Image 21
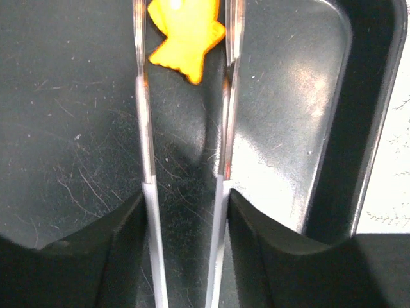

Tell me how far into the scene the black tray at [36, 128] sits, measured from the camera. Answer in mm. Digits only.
146
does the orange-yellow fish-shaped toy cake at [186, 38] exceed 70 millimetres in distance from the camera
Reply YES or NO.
YES
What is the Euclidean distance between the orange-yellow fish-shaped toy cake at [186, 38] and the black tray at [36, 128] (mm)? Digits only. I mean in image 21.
94
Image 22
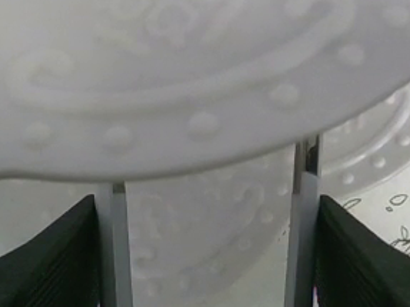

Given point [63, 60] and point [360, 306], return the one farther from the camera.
point [360, 306]
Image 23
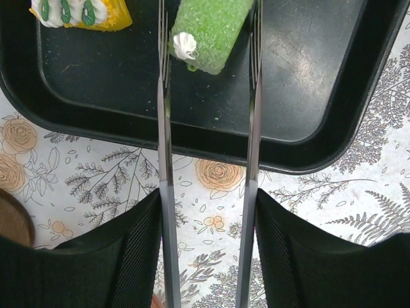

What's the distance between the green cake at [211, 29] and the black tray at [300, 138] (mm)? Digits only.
111
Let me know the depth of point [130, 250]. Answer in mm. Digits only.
68
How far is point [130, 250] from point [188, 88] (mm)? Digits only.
151
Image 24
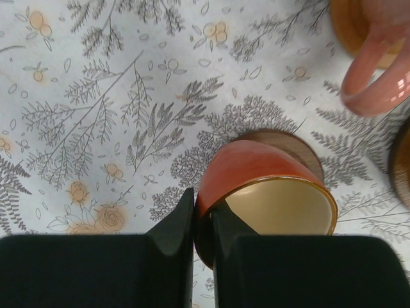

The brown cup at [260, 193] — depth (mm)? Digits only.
156
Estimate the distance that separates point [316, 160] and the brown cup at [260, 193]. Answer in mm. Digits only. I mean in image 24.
78
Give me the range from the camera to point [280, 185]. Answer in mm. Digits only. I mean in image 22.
180
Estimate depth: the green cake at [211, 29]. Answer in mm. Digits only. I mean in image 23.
142
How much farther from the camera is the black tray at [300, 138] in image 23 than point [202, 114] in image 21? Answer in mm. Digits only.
52
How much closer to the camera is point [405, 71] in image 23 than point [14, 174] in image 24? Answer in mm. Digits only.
76
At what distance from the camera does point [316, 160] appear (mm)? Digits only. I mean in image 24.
209
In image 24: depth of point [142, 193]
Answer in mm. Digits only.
249
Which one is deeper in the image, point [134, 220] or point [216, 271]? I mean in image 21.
point [216, 271]
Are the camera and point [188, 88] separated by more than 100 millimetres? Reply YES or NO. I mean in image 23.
YES
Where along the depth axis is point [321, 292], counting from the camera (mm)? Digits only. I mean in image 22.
122
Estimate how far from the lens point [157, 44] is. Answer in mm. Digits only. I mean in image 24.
208
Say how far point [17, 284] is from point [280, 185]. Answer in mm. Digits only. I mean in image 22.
103
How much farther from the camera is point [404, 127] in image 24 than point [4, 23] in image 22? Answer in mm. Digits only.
131
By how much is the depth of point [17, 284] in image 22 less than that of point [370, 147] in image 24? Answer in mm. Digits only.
116
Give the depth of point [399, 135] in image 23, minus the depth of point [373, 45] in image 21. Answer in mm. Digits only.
54
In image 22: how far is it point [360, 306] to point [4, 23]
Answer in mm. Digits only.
62
